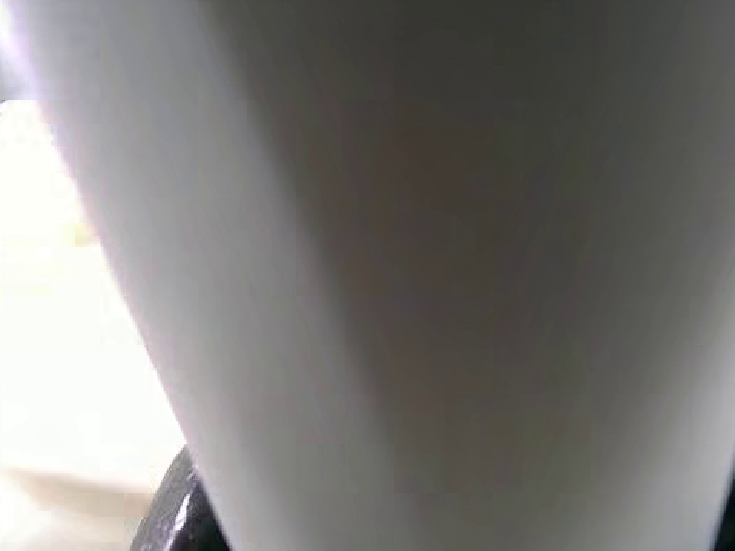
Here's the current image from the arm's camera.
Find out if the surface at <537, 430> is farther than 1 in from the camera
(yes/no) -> Yes.
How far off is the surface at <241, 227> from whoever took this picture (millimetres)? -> Roughly 48 mm from the viewpoint.
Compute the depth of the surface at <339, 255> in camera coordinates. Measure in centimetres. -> That's 4.7 cm.
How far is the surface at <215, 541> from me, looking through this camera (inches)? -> It's about 2.5 in away.
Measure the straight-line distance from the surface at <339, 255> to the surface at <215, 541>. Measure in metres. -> Best guess: 0.035 m.
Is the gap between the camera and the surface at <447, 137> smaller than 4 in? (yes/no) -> Yes.
